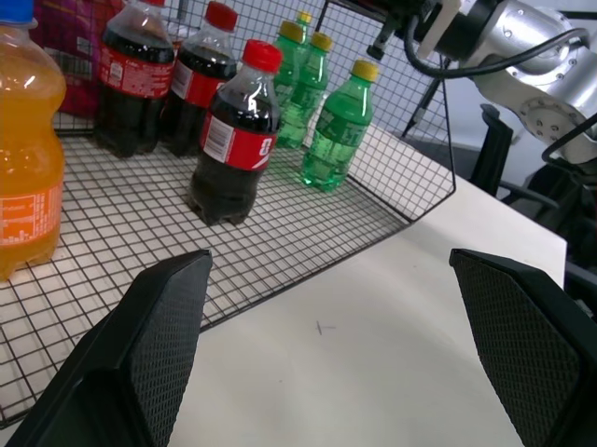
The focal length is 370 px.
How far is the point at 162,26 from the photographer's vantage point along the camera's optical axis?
31.6 centimetres

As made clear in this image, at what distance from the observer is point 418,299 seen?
0.361 meters

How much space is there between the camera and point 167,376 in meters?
0.072

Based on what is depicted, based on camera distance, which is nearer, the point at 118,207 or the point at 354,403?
the point at 354,403

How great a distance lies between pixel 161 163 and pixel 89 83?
10.1cm

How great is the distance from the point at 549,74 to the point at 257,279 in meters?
0.279

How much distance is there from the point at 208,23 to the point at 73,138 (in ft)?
0.564

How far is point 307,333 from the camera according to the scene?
0.896ft

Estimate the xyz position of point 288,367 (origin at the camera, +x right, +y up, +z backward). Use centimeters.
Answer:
(-0.6, -9.5, -24.4)

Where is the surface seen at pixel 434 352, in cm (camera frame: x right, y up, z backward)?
(11.6, -10.8, -30.8)

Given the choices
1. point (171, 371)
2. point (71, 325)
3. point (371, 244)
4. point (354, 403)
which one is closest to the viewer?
point (171, 371)

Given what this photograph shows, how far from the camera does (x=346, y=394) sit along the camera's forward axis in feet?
0.799

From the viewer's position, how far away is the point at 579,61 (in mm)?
272

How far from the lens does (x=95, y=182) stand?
32.0cm

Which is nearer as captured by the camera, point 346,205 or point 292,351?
point 292,351

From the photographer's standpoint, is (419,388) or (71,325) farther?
(419,388)

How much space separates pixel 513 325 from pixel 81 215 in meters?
0.300

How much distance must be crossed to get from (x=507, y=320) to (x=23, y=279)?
0.258m

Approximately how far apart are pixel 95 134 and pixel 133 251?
0.147 meters

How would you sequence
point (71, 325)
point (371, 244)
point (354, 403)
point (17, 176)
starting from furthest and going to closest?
point (371, 244)
point (354, 403)
point (71, 325)
point (17, 176)

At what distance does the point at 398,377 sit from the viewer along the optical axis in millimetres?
272

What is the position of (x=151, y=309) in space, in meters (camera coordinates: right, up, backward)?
(-0.027, -0.016, -0.067)

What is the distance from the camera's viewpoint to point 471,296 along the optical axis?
0.093m
